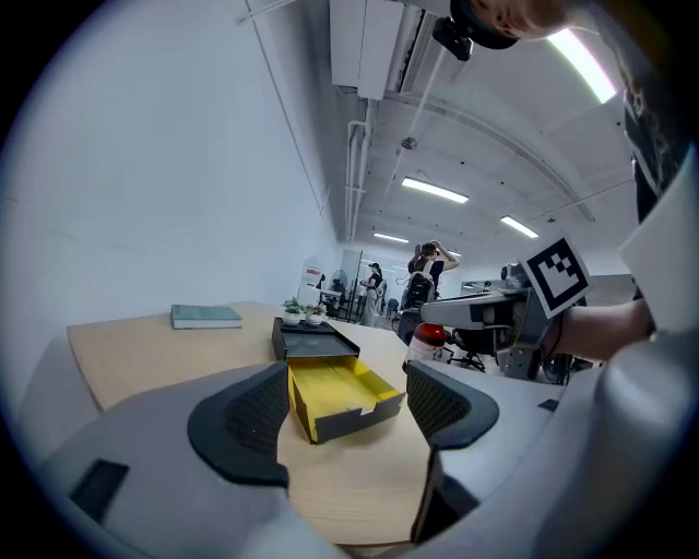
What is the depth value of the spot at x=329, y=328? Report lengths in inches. Somewhere near 23.4 in.
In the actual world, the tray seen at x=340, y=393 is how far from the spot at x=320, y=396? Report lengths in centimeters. I get 4.8 cm.
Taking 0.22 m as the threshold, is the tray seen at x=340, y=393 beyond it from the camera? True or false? True
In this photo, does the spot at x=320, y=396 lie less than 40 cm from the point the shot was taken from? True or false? True
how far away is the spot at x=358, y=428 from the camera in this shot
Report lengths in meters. 0.227 m, roughly.
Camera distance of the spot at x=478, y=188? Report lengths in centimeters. Roughly 297.1 cm.
